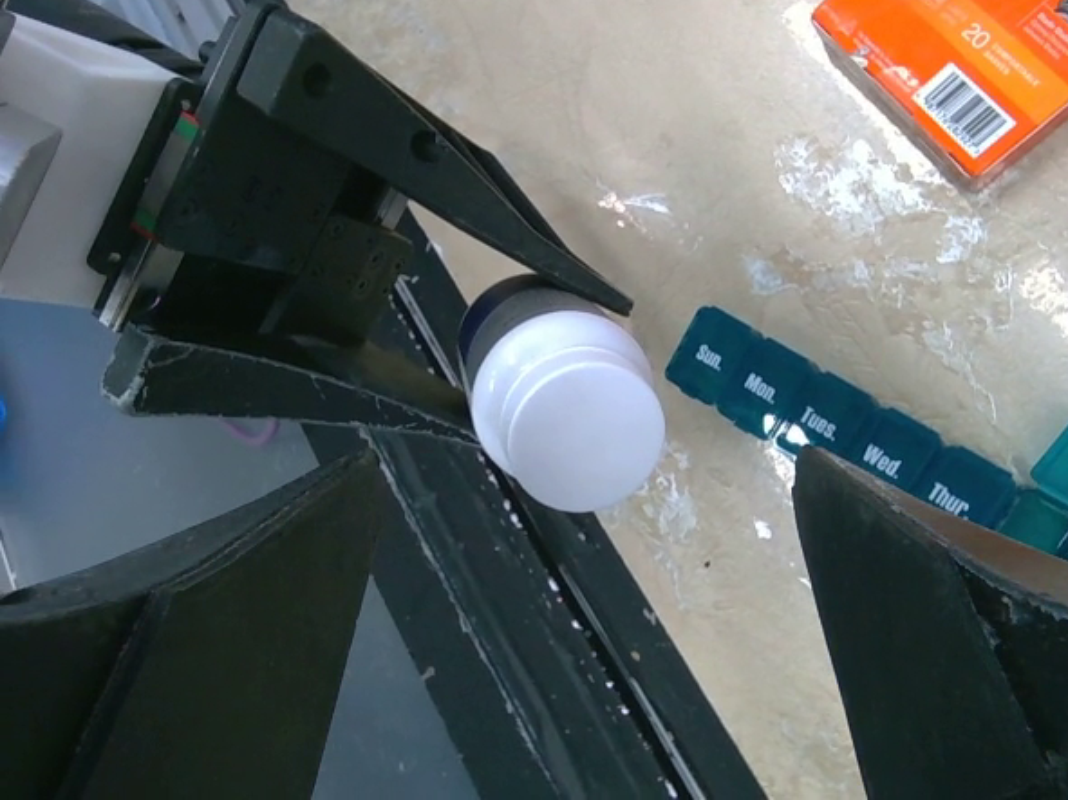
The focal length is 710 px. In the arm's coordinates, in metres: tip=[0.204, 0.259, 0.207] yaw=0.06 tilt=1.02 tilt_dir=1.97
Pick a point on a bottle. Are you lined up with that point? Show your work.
Bottle: pixel (564, 401)
Spot straight below the gripper: (635, 457)
Gap right in the picture ≈ -0.011 m
Gap up in the picture ≈ 0.013 m
Picture right, in the arm's axes = (cos(yaw), sin(yaw)) = (cos(0.06), sin(0.06)) = (0.998, 0.060)
Picture up, in the arm's axes = (-sin(yaw), cos(yaw)) = (-0.060, 0.998)
Move = gap right × picture right + gap up × picture up = -0.011 × (0.998, 0.060) + 0.013 × (-0.060, 0.998) = (-0.012, 0.012) m
Target = tip + move = (0.204, 0.259) + (-0.012, 0.012) = (0.192, 0.271) m
Distance to move = √((-0.012)² + 0.012²) = 0.017 m
Lined up (within 0.02 m)? 0.017 < 0.02, so yes
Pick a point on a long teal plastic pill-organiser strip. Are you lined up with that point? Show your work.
Long teal plastic pill-organiser strip: pixel (725, 365)
Spot straight below the gripper: (635, 457)
Gap right in the picture ≈ -0.025 m (measured parallel to the ground, though from here the point appears right of the landing spot)
Gap up in the picture ≈ 0.032 m
Picture right, in the arm's axes = (cos(yaw), sin(yaw)) = (cos(0.06), sin(0.06)) = (0.998, 0.060)
Picture up, in the arm's axes = (-sin(yaw), cos(yaw)) = (-0.060, 0.998)
Move = gap right × picture right + gap up × picture up = -0.025 × (0.998, 0.060) + 0.032 × (-0.060, 0.998) = (-0.027, 0.030) m
Target = tip + move = (0.204, 0.259) + (-0.027, 0.030) = (0.177, 0.289) m
Distance to move = √((-0.027)² + 0.030²) = 0.040 m
Lined up (within 0.02 m)? 0.040 ≥ 0.02, so no
